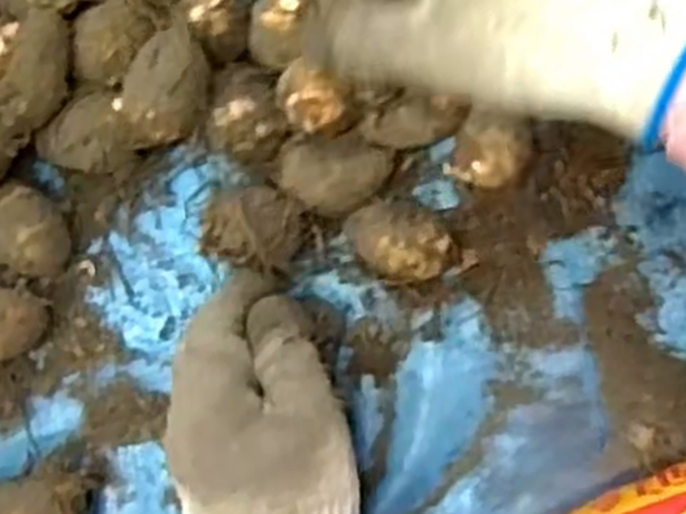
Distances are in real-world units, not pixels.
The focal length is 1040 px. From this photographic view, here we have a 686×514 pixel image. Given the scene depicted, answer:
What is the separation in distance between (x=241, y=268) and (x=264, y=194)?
3.4 cm

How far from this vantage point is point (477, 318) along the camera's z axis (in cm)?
48.5

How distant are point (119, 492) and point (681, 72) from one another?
32.8 centimetres

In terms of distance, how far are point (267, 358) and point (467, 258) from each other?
10.3 centimetres

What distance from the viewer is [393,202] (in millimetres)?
462

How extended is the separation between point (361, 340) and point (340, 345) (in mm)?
14

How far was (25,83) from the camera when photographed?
1.524ft

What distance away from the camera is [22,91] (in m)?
0.464

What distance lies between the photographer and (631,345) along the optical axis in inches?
18.62

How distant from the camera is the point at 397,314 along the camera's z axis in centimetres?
48.7

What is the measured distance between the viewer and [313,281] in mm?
494

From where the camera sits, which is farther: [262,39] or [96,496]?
[96,496]

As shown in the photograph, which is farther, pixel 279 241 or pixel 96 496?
pixel 96 496

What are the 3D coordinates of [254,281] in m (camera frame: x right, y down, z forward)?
(-0.039, 0.011, 0.462)

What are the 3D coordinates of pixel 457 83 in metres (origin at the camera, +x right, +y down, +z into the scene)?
(0.041, -0.062, 0.367)

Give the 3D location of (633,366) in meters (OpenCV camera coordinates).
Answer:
(0.129, 0.048, 0.469)

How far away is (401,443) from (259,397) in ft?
0.259

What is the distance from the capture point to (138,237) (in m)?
0.508

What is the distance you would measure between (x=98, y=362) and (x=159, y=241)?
6.6 centimetres

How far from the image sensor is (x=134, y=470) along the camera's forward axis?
1.672 ft
